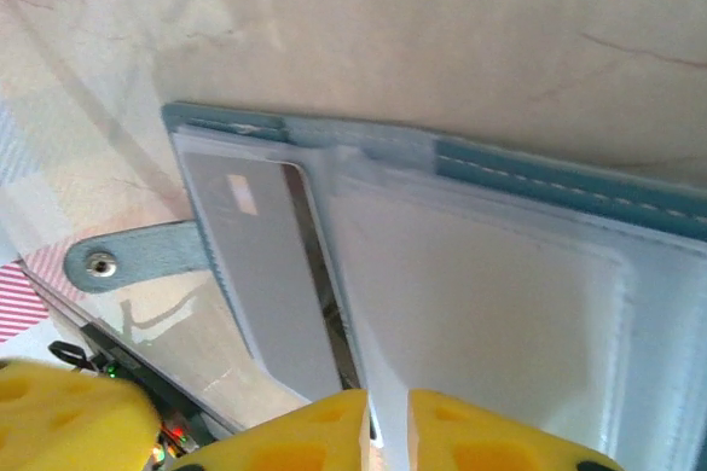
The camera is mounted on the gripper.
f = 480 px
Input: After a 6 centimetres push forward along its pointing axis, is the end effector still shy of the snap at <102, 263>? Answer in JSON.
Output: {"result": true}
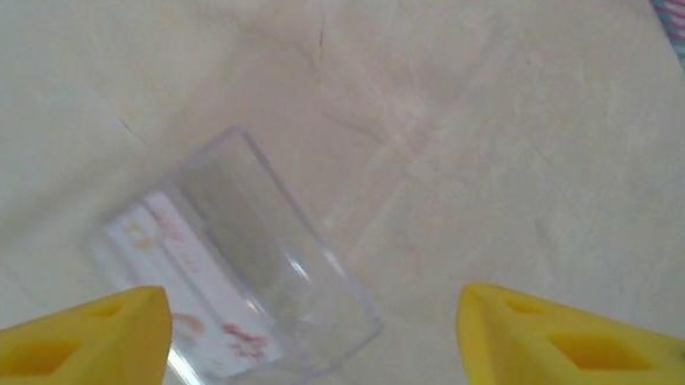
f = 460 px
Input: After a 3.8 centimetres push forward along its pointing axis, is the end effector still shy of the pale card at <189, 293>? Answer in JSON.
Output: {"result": true}
